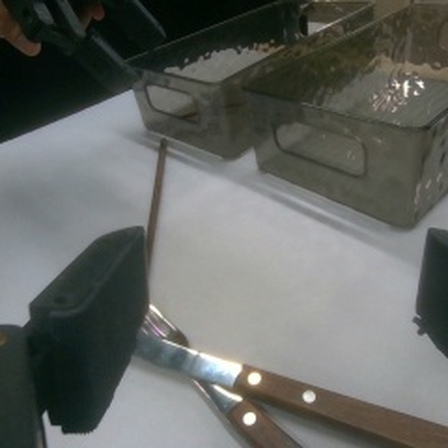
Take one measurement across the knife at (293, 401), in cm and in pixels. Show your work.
Real size ≈ 1.4 cm
Edges: (290, 412), (299, 382)
Size in the image = sqrt((299 - 290)^2 + (412 - 382)^2) = 31 px
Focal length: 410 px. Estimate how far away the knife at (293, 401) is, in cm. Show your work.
Distance = focal length * real size / size in the image = 410 * 1.4 / 31 = 18.5 cm
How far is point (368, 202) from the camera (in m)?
0.282
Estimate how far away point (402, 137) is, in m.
0.234
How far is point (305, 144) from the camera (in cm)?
30.0
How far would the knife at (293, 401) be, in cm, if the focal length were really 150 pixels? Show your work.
Distance = focal length * real size / size in the image = 150 * 1.4 / 31 = 6.8 cm
